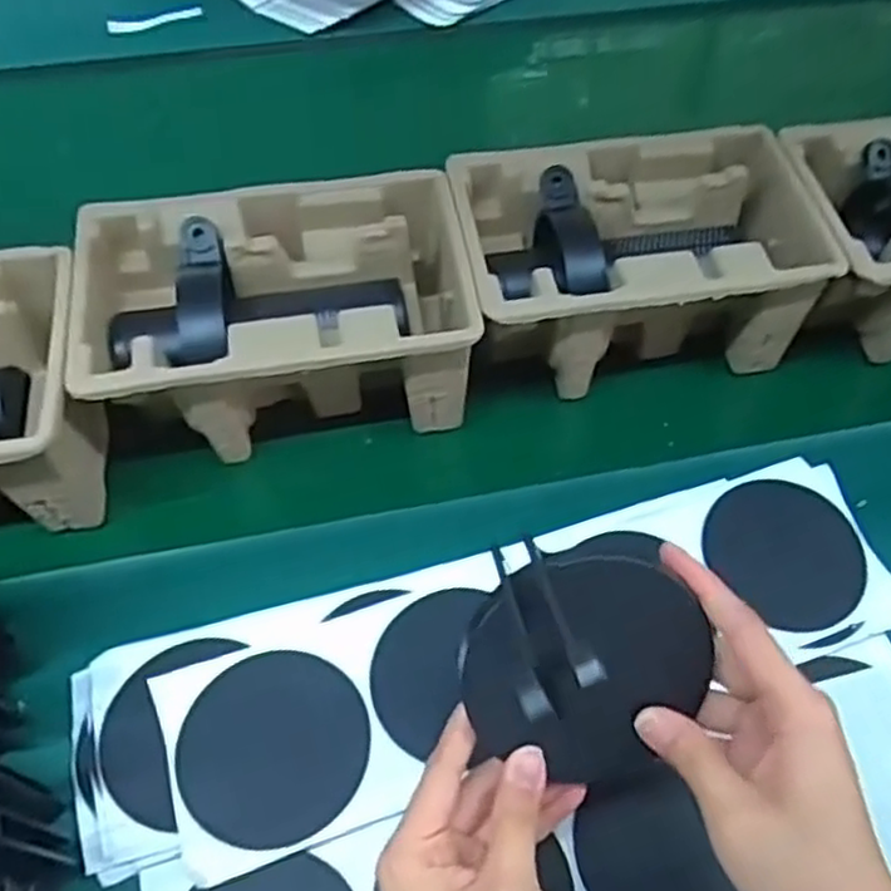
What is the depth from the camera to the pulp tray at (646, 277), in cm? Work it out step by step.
Opposite edges: (470, 262), (846, 262)
Physical size across the line of sight ≈ 25.1 cm
Apparent size = 846 - 470 = 376 px
Focal length ≈ 850 px
Depth = focal length · physical size / apparent size = 850 · 25.1 / 376 = 56.7 cm
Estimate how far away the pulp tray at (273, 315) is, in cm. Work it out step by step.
Opposite edges: (67, 344), (478, 299)
Physical size across the line of sight ≈ 25.9 cm
Apparent size = √((478 - 67)² + (344 - 299)²) = 413 px
Depth = focal length · physical size / apparent size = 850 · 25.9 / 413 = 53.3 cm
